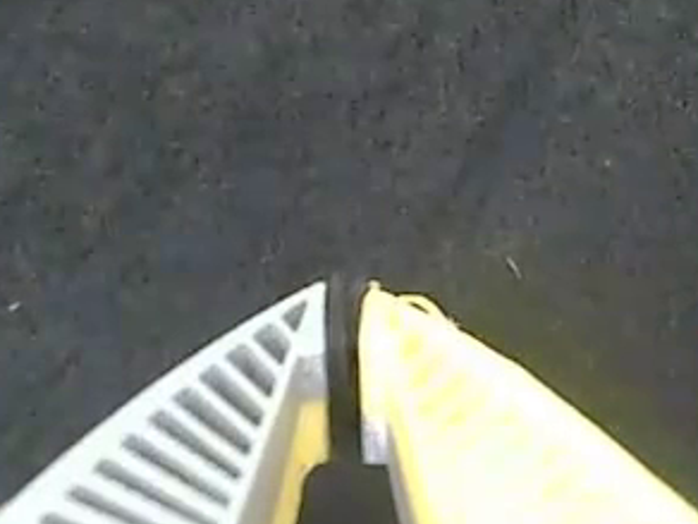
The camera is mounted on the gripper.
<question>Which has the larger depth value, the surface at (1, 132) or the surface at (407, 376)? Answer in a sentence.</question>
<answer>Between the surface at (1, 132) and the surface at (407, 376), the greater distance from the camera belongs to the surface at (1, 132).</answer>
<question>How far into the scene is the surface at (381, 137), counting from the camera in m? Answer in a sentence.</question>
<answer>Along the camera's viewing axis, the surface at (381, 137) is 0.160m out.</answer>
<question>The surface at (672, 195) closer than 0.3m to the lens? Yes or no?</question>
<answer>yes</answer>
<question>Estimate how far from the lens the surface at (161, 53) is. [m] Answer in a sentence.</question>
<answer>The surface at (161, 53) has a depth from the camera of 0.157m.</answer>
<question>From this vantage point, how far off is the surface at (27, 235) in m? Answer in a sentence.</question>
<answer>The surface at (27, 235) lies at roughly 0.150m from the camera.</answer>
